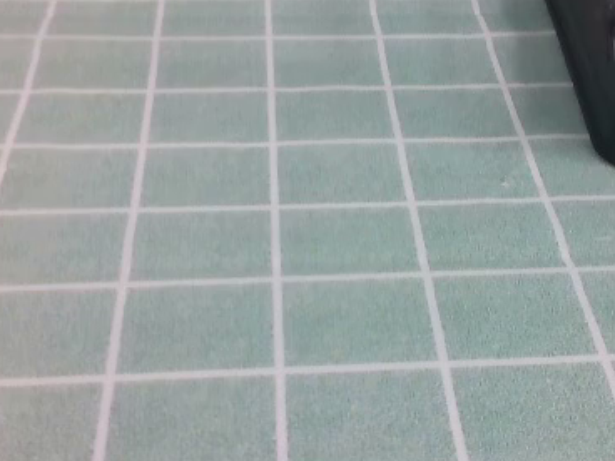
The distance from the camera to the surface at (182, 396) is 31cm.
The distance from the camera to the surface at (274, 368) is 32cm.
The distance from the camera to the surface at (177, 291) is 35cm.
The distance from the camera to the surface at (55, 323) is 34cm.
